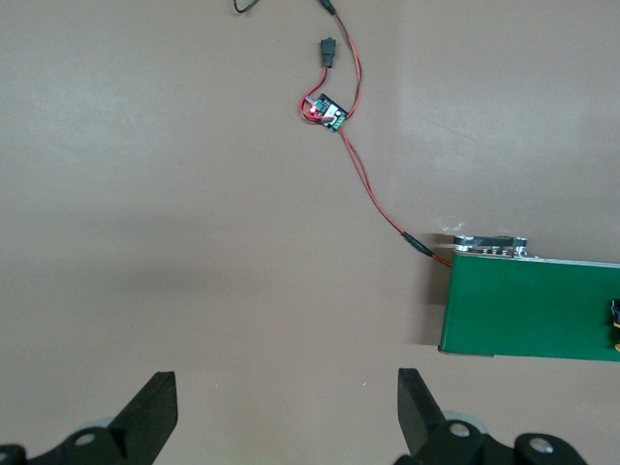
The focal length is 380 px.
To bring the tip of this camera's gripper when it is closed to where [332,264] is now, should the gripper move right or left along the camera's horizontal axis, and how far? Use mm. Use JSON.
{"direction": "right", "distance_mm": 42}

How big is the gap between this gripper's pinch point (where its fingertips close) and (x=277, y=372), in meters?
0.500

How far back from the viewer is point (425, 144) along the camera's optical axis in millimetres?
571

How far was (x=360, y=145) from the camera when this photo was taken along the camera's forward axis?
0.569 metres

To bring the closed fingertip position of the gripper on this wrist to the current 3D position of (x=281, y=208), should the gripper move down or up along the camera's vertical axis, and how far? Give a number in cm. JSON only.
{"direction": "up", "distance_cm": 10.6}

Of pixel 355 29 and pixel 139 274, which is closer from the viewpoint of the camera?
pixel 355 29

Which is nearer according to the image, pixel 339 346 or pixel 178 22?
pixel 178 22

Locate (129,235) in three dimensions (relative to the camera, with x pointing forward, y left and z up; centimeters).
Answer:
(58.4, 28.7, 0.1)

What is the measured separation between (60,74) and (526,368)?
87.5 cm

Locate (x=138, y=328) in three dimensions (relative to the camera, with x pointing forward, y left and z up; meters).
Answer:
(0.612, 0.287, -0.151)

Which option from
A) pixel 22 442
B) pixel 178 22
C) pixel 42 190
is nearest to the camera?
pixel 178 22

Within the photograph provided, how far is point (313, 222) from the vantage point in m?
0.588

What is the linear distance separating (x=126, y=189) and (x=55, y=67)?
19.5 centimetres

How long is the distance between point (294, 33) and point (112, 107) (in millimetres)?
288

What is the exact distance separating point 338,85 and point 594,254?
49.5 cm

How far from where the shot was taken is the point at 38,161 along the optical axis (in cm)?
55.9

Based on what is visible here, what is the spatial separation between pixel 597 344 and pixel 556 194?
0.235 meters

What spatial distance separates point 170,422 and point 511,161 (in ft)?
1.955

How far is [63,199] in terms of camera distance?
0.571 metres

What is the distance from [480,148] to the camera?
1.882 feet

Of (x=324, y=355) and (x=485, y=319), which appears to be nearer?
(x=485, y=319)

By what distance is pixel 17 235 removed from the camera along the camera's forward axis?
57.9 cm

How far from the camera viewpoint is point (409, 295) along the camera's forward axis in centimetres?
61.4

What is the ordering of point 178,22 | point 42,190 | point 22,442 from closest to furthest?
1. point 178,22
2. point 42,190
3. point 22,442

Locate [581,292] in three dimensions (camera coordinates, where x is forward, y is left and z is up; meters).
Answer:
(0.547, -0.395, -0.081)

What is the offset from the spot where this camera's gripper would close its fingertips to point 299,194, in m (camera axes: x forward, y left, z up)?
(0.415, 0.010, 0.128)

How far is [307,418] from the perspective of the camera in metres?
0.650
